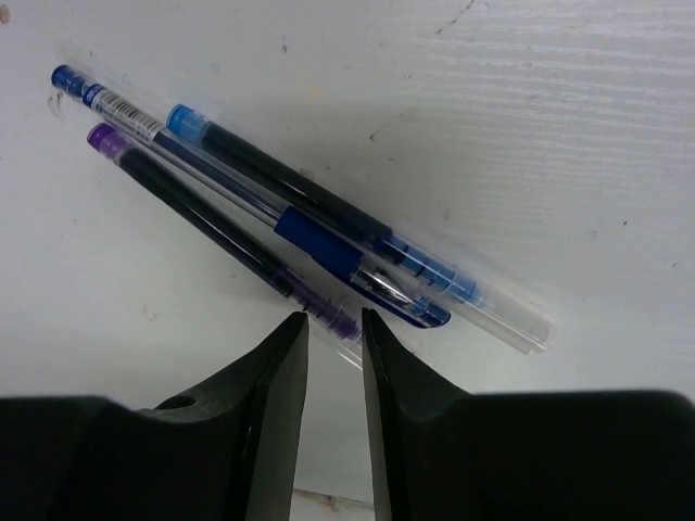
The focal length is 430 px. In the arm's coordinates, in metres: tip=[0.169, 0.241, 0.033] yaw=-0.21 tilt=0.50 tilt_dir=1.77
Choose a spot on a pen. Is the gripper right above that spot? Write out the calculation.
Pen: at (341, 259)
Going straight down, the gripper lands at: (341, 305)
Offset right in the picture ~ 0.003 m
Offset up in the picture ~ 0.023 m
Picture right, in the arm's axes = (cos(yaw), sin(yaw)) = (cos(-0.21), sin(-0.21)) = (0.978, -0.208)
Picture up, in the arm's axes = (-sin(yaw), cos(yaw)) = (0.208, 0.978)
Move = offset right * picture right + offset up * picture up = 0.003 * (0.978, -0.208) + 0.023 * (0.208, 0.978) = (0.008, 0.022) m
Target = tip + move = (0.169, 0.241) + (0.008, 0.022) = (0.177, 0.263) m
Distance to move = sqrt(0.008**2 + 0.022**2) = 0.023 m
Lined up (within 0.02 m)? 0.023 >= 0.02, so no
